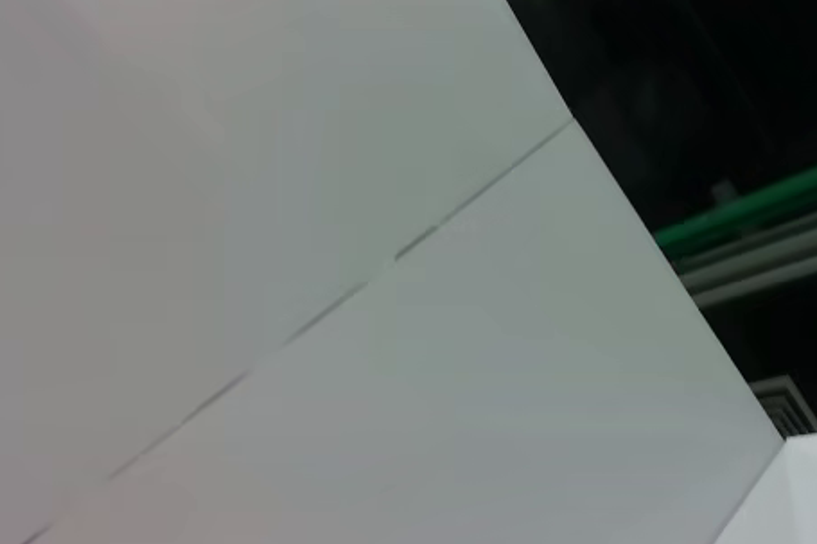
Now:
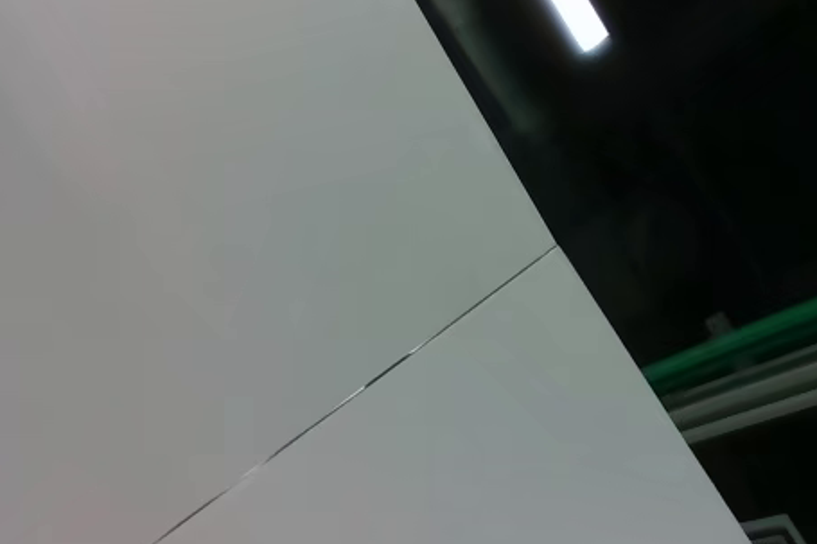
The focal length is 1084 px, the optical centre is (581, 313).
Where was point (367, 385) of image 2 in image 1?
[395, 257]
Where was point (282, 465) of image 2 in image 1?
[322, 332]
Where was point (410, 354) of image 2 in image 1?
[436, 227]
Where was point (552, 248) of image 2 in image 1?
[569, 122]
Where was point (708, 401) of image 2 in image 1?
[713, 267]
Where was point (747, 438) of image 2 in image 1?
[752, 303]
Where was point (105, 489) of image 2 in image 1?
[162, 354]
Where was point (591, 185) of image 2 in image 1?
[597, 50]
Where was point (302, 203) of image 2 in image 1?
[328, 81]
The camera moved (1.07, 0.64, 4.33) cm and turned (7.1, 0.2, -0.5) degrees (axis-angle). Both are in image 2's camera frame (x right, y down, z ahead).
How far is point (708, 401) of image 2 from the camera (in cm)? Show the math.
Same point in image 1: (713, 267)
Lens distortion: small
With the camera's turn undone = (713, 267) rotated by (-7.1, -0.2, 0.5) degrees = (709, 403)
Shift in y = 403 - 401 = 2 px, too small to triangulate
Estimated depth ≈ 250.8 cm
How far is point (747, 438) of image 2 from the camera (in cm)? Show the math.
Same point in image 1: (752, 303)
Lens distortion: small
With the camera's turn undone = (752, 303) rotated by (-7.1, -0.2, 0.5) degrees = (749, 439)
Shift in x = 749 - 747 = 2 px, too small to triangulate
Estimated depth ≈ 252.8 cm
